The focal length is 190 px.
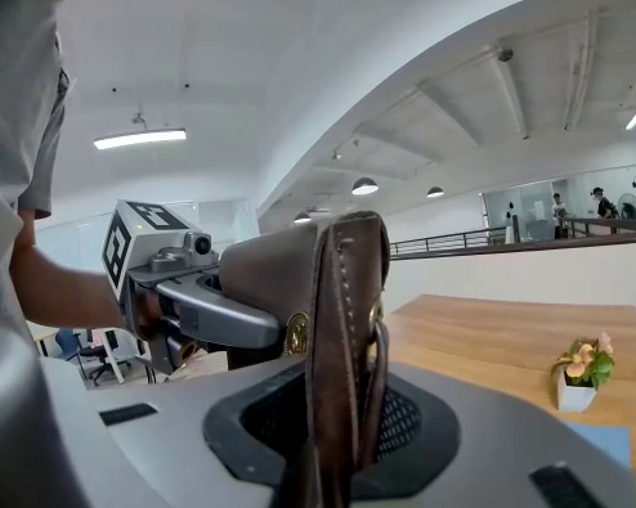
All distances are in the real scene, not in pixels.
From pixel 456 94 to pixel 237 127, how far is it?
4.23m

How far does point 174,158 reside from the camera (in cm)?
299.0

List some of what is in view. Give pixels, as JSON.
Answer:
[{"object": "strap", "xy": [343, 356]}]

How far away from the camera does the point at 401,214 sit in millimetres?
6871

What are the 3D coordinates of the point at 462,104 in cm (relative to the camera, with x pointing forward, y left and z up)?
(287.5, -298.0, 325.9)

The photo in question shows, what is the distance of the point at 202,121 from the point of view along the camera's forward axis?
2692 mm

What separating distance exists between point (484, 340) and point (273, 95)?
356.6 centimetres

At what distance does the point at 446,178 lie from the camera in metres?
5.38

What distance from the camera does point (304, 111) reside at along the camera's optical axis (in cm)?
193.2

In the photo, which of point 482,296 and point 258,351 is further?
point 482,296

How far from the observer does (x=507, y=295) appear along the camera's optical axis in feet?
2.03

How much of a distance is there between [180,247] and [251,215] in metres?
3.77

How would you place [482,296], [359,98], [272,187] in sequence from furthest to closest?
[272,187] → [359,98] → [482,296]

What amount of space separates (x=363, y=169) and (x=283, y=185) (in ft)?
11.37

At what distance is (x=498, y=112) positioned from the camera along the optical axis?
276.8cm

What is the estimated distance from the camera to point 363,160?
16.368ft

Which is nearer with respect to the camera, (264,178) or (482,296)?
(482,296)

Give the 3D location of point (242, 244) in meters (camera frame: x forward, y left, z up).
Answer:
(0.141, 0.056, 0.007)
